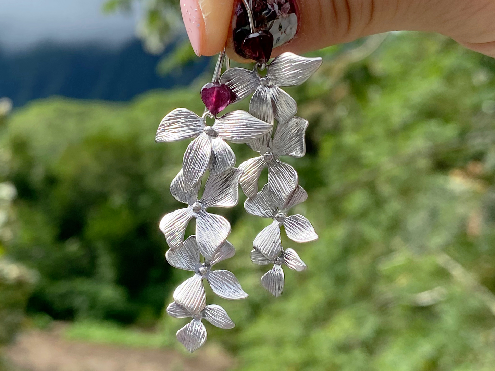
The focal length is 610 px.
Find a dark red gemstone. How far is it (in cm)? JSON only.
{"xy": [258, 46], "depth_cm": 13.0}
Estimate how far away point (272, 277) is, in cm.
13.5
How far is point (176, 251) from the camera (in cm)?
13.0
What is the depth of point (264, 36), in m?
0.13
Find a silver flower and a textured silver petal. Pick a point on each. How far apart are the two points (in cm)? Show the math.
Silver flower: pixel (209, 140), depth ≈ 12.6 cm
Textured silver petal: pixel (240, 127), depth ≈ 12.2 cm
Gap across the image ≈ 0.7 cm
Depth gap = 12.6 - 12.2 = 0.4 cm
Distance = √(gap across the image² + depth gap²) = √(0.7² + 0.4²) = 0.8 cm
